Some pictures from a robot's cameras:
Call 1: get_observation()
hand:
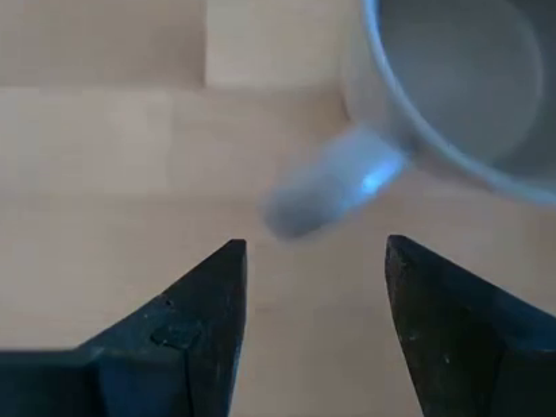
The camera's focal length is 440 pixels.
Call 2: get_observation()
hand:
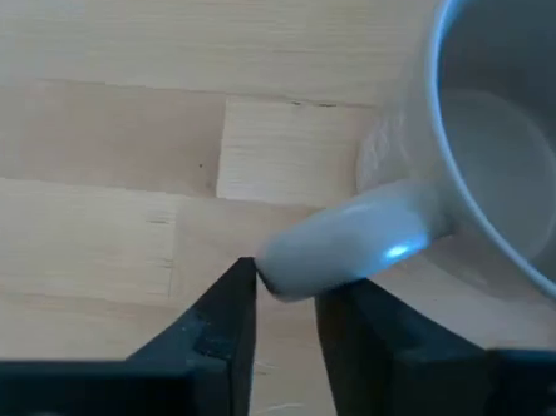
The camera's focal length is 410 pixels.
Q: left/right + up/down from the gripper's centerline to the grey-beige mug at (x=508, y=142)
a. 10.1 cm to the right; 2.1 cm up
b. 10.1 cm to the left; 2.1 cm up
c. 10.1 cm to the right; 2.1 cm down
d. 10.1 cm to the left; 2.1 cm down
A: a
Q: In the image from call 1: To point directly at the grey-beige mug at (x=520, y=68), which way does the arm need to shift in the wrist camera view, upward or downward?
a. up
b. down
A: a
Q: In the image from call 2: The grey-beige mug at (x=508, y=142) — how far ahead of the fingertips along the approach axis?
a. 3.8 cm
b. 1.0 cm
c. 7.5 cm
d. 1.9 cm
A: c
